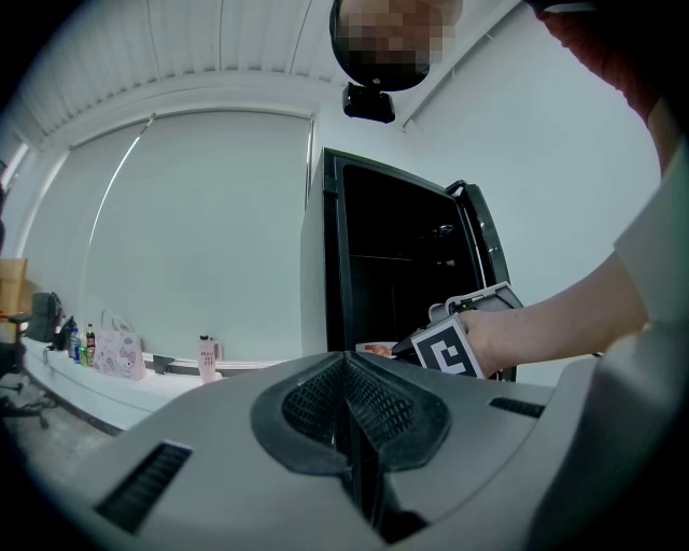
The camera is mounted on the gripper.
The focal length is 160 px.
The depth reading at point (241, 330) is 41.9 inches.
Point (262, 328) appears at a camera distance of 43.8 inches.
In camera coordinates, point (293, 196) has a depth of 48.8 inches.
